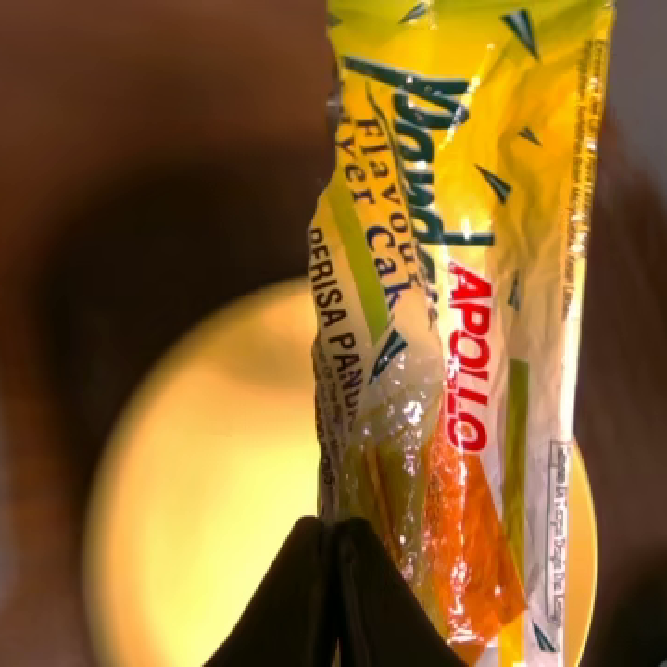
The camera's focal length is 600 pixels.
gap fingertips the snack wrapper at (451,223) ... 6 centimetres.
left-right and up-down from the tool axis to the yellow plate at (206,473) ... 4 centimetres left; 7 centimetres down.
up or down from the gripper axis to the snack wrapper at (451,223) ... Up.
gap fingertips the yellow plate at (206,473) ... 13 centimetres.
